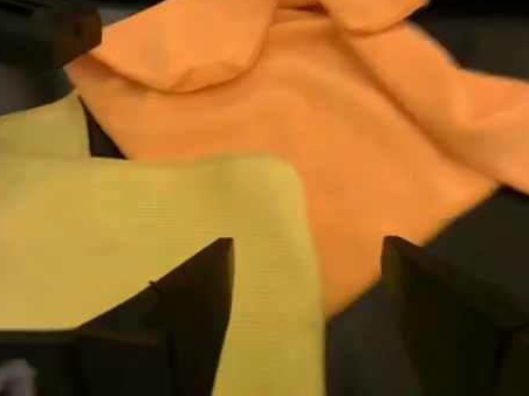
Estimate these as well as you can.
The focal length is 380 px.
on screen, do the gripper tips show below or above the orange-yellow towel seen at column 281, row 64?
below
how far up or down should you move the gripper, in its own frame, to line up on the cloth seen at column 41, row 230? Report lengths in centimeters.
2.7 centimeters down
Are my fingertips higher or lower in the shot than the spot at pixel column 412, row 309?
higher
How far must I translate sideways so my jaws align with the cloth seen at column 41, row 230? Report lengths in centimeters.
12.0 centimeters left
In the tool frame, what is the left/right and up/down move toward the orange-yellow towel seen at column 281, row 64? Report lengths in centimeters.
0.4 centimeters left, 4.4 centimeters up
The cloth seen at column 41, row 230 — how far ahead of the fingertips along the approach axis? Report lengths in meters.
0.065 meters
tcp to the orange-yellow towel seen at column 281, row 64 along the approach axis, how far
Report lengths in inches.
5.9 inches
